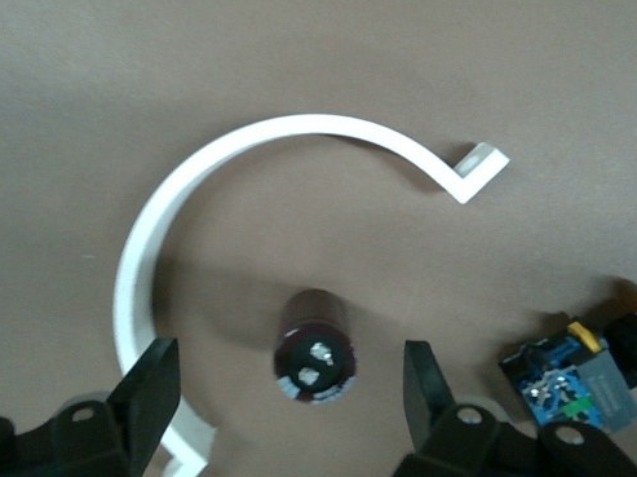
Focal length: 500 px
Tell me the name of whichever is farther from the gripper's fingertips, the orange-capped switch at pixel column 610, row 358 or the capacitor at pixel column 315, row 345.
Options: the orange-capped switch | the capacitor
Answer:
the orange-capped switch
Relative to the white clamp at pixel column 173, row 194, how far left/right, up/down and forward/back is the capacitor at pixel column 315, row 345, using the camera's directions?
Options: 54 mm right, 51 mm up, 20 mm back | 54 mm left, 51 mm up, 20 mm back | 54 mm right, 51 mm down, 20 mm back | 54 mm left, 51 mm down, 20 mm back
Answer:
54 mm right, 51 mm down, 20 mm back
